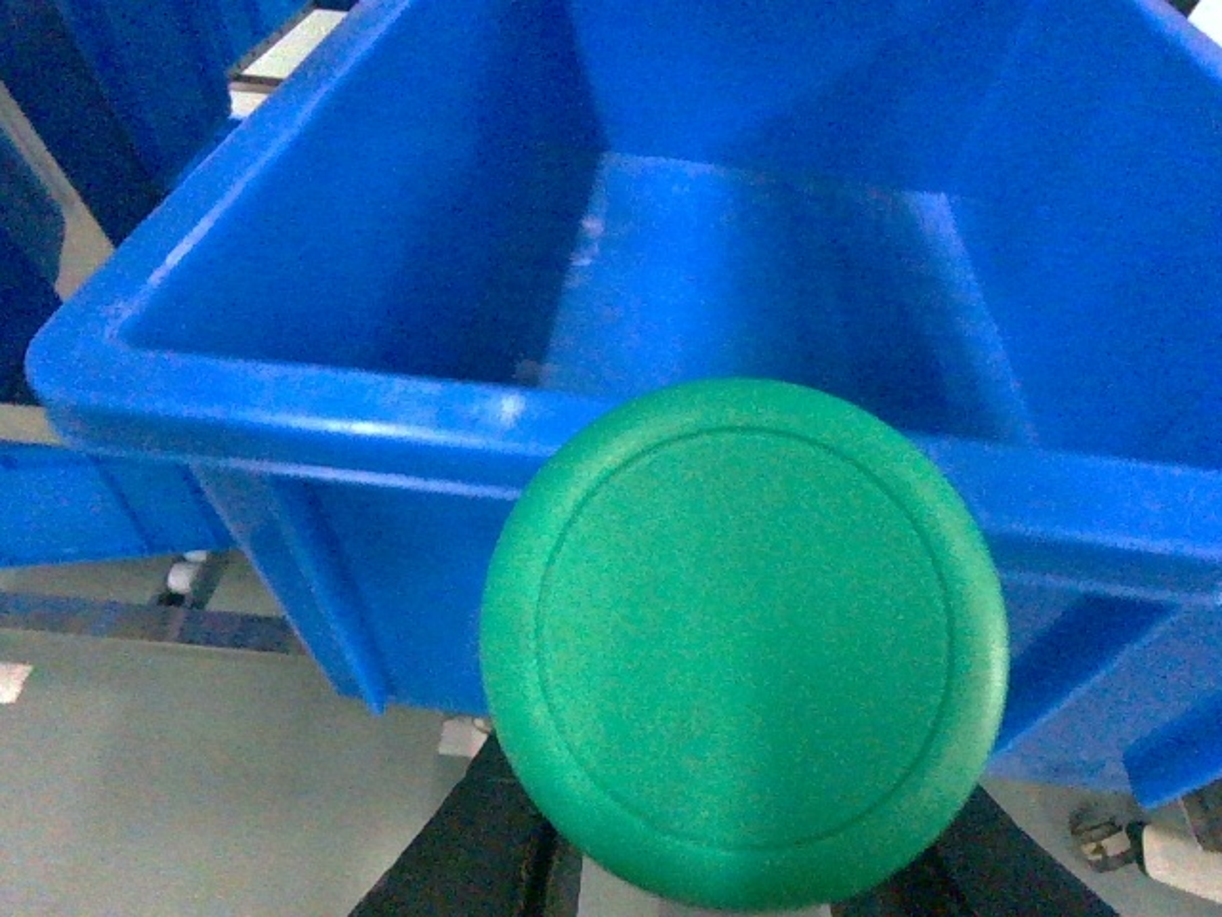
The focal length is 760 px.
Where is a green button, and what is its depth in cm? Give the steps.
Location: (745, 640)
Edges: (480, 645), (1007, 645)
Apparent size = 1007 − 480 = 527 px
Real size ≈ 4.5 cm
Distance from the camera = focal length × real size / apparent size = 760 × 4.5 / 527 = 6.5 cm
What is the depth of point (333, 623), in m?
0.203
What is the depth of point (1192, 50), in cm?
32.9
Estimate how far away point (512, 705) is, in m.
0.064
